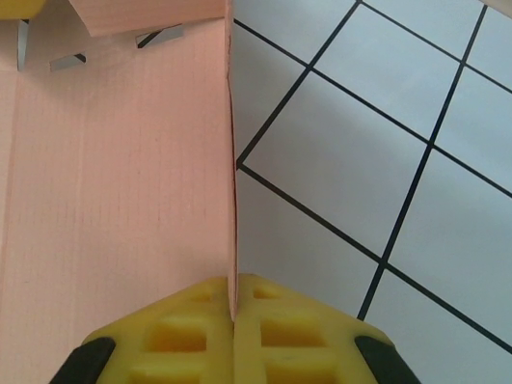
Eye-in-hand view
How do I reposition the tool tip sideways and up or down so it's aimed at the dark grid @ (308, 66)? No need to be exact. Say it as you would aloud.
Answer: six centimetres to the right and one centimetre up
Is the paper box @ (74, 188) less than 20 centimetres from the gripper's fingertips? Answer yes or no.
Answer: yes
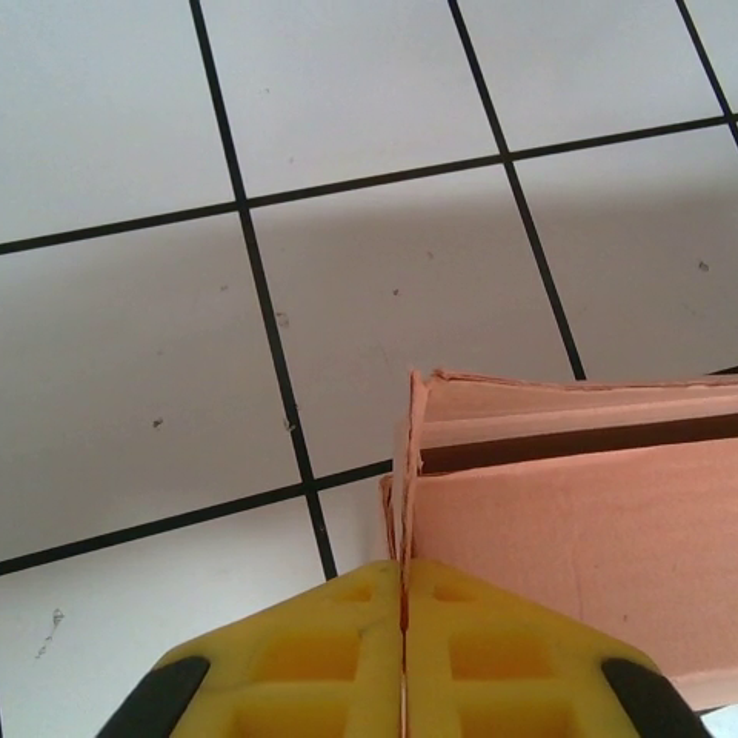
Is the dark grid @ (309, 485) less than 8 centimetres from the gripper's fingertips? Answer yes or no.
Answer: no
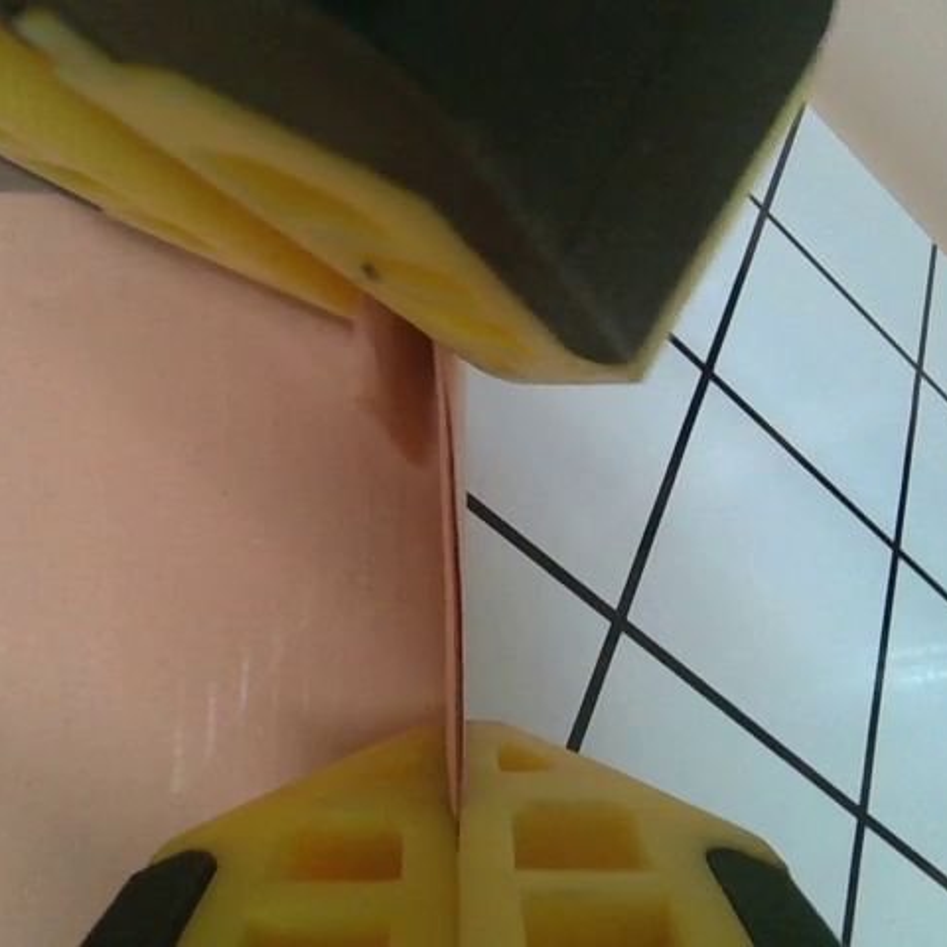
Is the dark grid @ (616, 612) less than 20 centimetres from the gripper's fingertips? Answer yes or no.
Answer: yes
